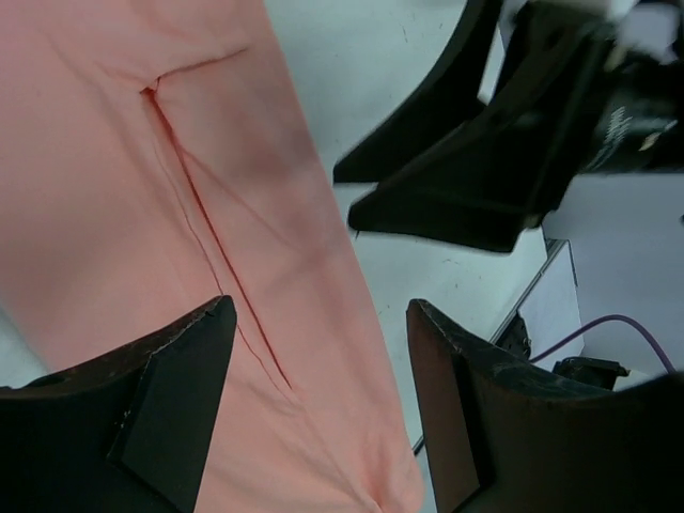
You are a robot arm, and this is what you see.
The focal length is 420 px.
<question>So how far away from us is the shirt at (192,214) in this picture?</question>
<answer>26.6 centimetres.</answer>
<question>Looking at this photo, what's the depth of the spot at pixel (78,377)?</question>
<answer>7.7 centimetres.</answer>
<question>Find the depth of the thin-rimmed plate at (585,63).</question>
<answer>I'd need a view that shows the thin-rimmed plate, and this one doesn't.</answer>
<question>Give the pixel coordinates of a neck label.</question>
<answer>I'd need a view that shows the neck label, and this one doesn't.</answer>
